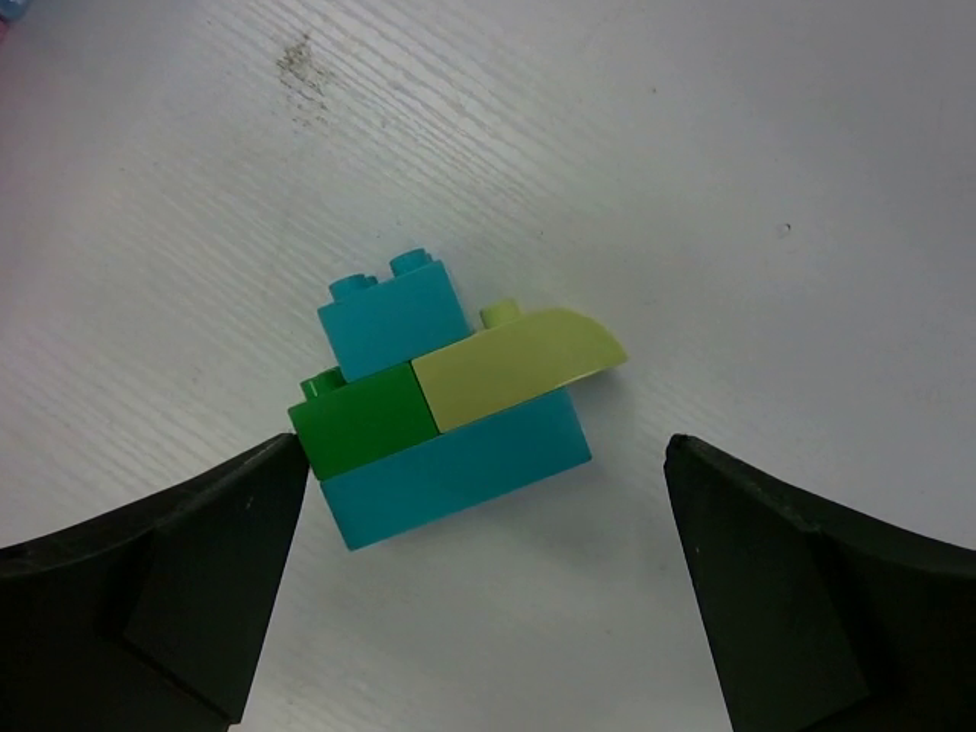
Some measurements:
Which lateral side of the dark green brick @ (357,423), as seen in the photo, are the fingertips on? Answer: Right
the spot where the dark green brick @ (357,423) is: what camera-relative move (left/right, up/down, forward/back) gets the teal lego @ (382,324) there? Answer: 0.6 cm to the left; 2.3 cm down; 0.3 cm forward
